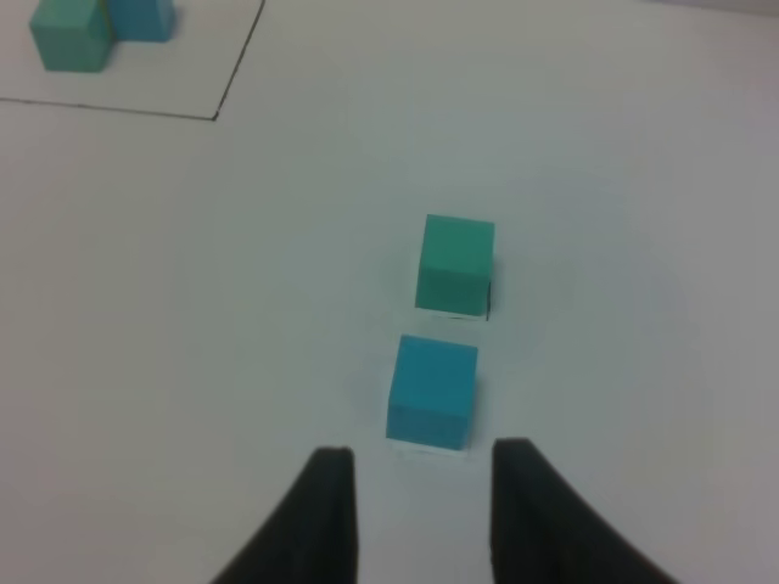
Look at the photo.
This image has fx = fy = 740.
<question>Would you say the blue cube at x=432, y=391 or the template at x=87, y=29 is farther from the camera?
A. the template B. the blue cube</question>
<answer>A</answer>
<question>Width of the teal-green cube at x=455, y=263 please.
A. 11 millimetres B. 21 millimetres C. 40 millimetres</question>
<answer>C</answer>
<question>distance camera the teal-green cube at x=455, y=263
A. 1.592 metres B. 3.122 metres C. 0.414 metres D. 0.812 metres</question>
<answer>C</answer>
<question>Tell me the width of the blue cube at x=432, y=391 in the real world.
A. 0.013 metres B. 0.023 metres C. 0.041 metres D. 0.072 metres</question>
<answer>C</answer>
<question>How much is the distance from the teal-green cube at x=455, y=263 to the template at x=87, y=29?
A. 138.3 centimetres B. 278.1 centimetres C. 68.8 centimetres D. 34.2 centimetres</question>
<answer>D</answer>
